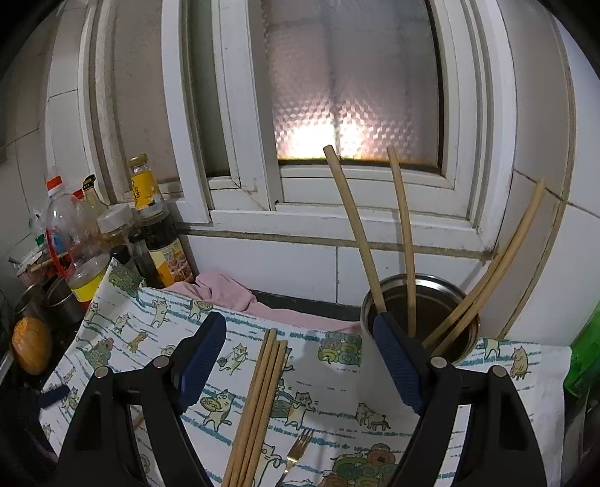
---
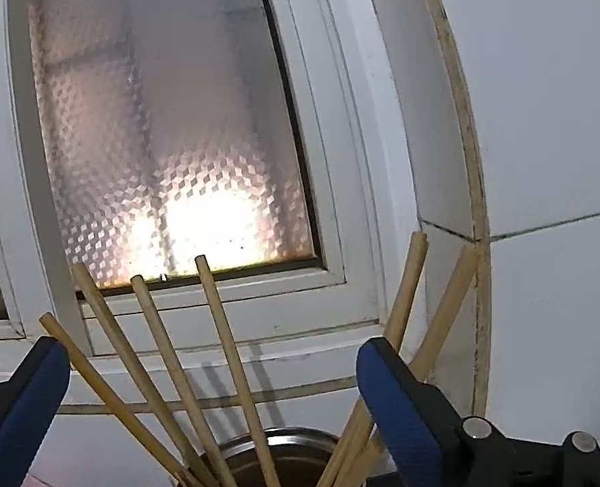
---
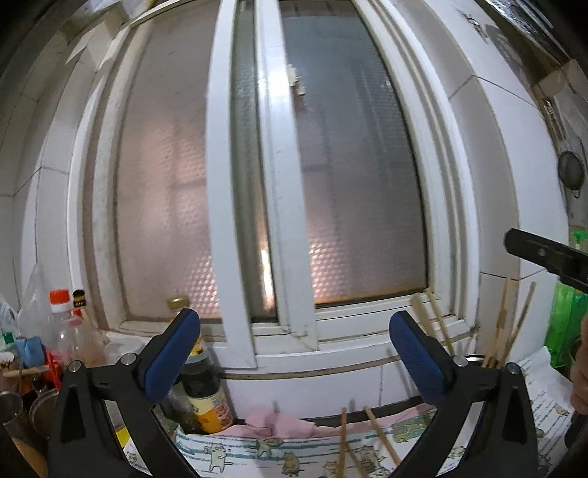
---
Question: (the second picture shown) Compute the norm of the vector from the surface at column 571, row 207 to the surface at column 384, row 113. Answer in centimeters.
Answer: 14.4cm

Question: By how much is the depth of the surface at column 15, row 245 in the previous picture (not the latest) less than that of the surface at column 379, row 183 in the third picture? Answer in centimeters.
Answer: 9.2cm

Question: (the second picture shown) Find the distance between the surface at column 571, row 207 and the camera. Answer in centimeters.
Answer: 19.5cm

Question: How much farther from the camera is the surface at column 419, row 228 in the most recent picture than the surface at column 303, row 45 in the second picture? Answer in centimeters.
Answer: 6.4cm

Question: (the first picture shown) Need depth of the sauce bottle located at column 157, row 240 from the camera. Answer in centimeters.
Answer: 30.4cm

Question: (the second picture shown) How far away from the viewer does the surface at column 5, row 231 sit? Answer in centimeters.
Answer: 29.1cm

